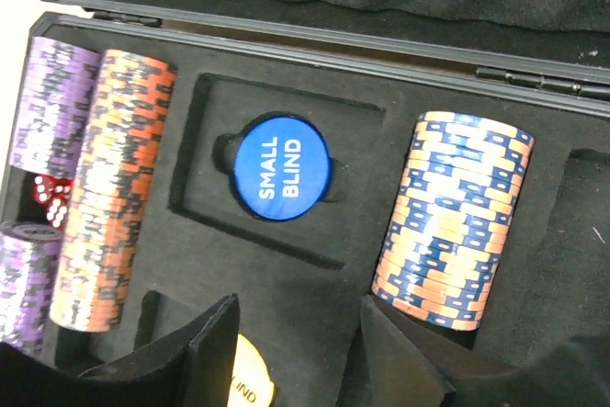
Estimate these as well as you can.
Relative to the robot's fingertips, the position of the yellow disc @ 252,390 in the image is lower.
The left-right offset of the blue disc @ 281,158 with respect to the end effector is 9 millimeters left.
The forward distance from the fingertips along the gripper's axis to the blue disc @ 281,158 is 68 millimeters.
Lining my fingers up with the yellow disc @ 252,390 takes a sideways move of 24 millimeters left.
